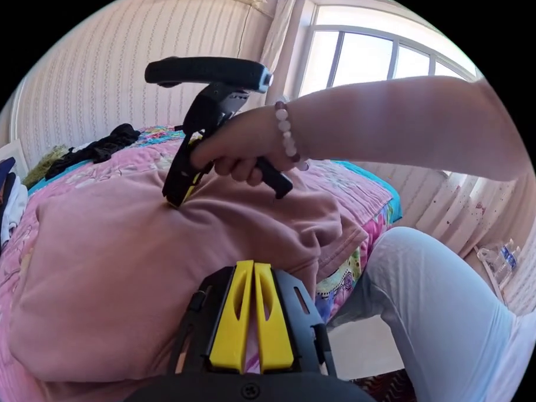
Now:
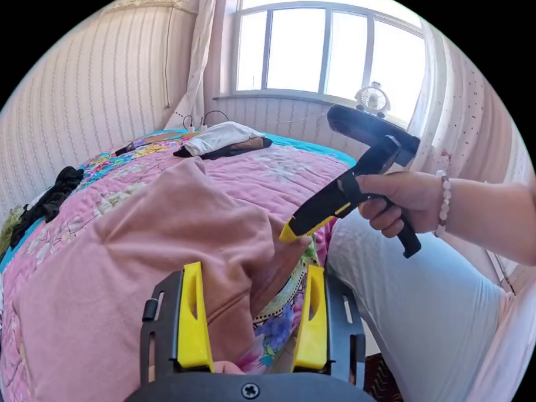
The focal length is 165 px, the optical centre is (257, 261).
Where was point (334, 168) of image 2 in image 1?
[380, 193]
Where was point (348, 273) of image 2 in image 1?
[384, 283]
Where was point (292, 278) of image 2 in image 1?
[339, 271]
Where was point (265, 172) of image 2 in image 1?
[321, 178]
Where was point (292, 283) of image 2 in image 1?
[338, 275]
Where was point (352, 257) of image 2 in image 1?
[392, 268]
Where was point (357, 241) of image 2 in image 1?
[399, 254]
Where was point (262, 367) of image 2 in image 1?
hidden
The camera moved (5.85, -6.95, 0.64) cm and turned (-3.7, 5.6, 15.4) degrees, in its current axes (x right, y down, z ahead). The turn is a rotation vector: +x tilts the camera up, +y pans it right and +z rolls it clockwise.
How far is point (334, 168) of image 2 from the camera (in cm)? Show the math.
Same point in image 1: (380, 193)
Lens distortion: too large to triangulate
Estimated depth ~ 55.8 cm
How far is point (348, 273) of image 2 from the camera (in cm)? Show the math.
Same point in image 1: (384, 283)
Lens distortion: too large to triangulate
Estimated depth ~ 31.3 cm
